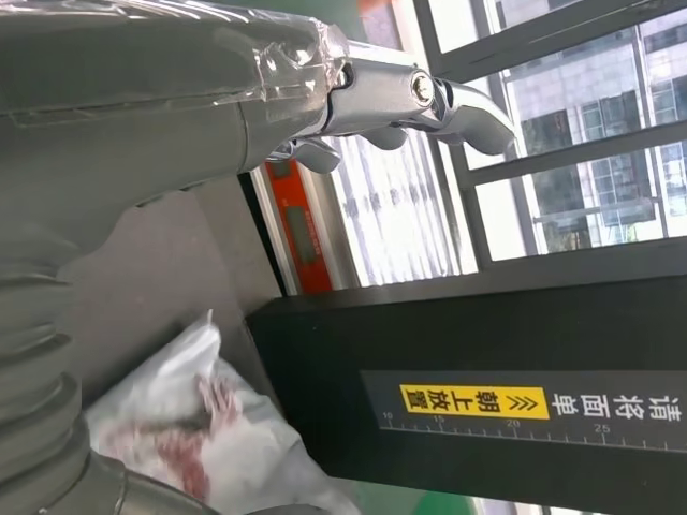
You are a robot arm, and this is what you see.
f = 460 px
the spot at x=287, y=177 camera distance: 415 millimetres.
camera depth of the spot at x=278, y=184: 417 millimetres.
measured depth of the spot at x=134, y=367: 291 millimetres.
the spot at x=315, y=266 z distance from camera: 416 millimetres.
